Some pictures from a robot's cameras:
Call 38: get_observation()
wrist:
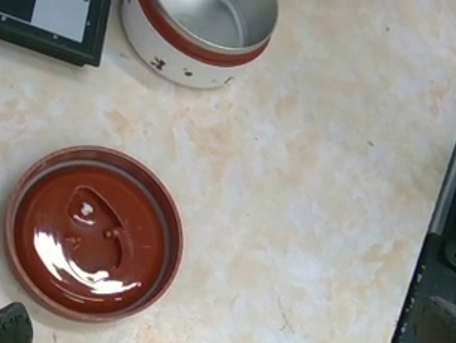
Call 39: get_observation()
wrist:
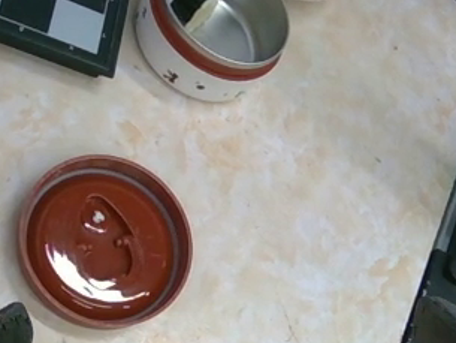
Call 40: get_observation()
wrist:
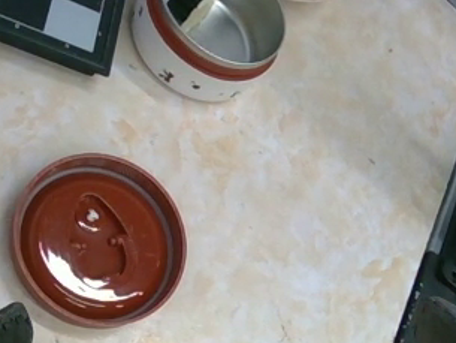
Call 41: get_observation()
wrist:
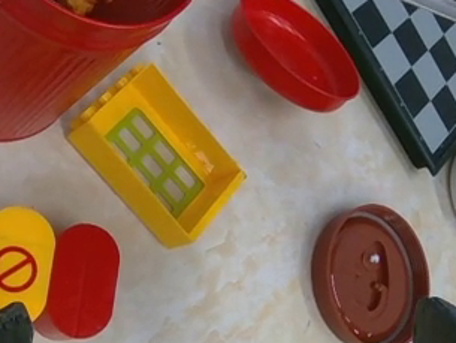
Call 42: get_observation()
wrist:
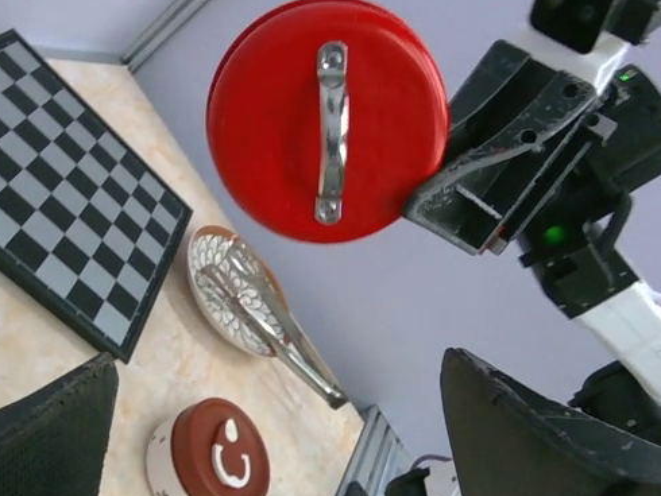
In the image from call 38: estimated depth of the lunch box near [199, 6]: 0.53 meters
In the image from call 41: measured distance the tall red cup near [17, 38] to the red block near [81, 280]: 0.14 meters
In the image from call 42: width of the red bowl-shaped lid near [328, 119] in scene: 0.10 meters
